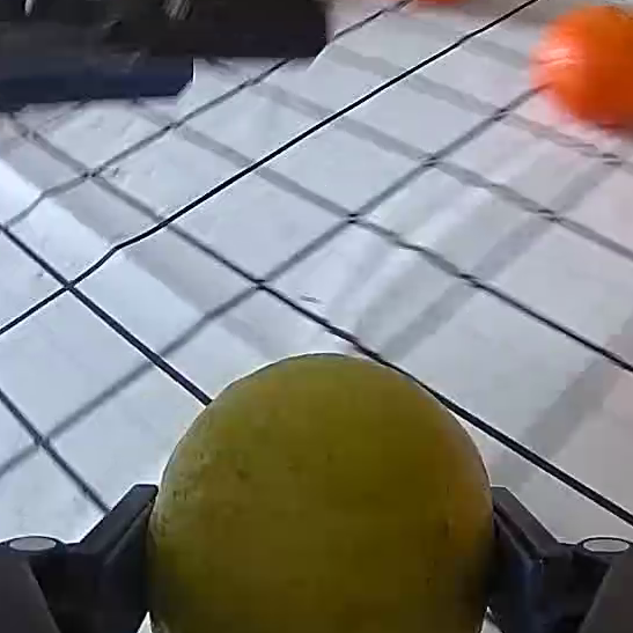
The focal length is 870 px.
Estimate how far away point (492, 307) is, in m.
0.234
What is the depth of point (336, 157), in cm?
29.5
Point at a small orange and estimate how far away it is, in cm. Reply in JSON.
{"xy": [598, 65], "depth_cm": 27.4}
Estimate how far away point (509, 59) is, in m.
0.335
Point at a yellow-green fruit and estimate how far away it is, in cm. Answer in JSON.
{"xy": [322, 520], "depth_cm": 10.2}
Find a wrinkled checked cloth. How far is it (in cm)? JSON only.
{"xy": [59, 279], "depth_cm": 26.4}
